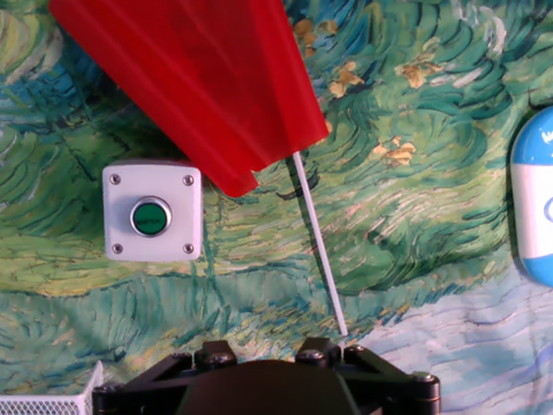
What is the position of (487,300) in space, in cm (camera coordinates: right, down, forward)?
(20.4, 8.9, 50.5)

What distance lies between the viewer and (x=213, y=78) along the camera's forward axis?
426 mm

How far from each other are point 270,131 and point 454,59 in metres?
0.173

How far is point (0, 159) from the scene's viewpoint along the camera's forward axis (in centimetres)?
43.4

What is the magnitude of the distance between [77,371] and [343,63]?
369 mm

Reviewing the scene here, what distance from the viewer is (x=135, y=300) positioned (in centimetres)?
47.4

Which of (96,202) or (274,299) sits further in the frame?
(274,299)

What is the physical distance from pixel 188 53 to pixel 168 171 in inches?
4.11

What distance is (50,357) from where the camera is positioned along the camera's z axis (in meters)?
0.478

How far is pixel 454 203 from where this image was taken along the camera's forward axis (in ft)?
1.577

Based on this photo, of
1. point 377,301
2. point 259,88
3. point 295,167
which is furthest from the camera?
point 377,301

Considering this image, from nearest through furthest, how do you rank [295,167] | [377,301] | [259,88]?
1. [259,88]
2. [295,167]
3. [377,301]

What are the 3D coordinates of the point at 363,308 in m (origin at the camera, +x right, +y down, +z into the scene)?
(0.083, 0.096, 0.498)

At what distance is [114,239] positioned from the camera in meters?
0.387

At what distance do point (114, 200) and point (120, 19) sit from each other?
0.146m

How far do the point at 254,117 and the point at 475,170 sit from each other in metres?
0.206

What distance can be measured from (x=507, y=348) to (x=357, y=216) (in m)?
0.210

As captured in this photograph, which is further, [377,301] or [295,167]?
[377,301]

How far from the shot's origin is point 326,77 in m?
0.449

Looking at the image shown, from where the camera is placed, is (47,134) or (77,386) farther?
(77,386)

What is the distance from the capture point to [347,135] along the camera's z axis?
46.1cm

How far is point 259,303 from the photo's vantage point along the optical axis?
1.598 ft

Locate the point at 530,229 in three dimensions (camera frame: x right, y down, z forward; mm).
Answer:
(230, 20, 475)
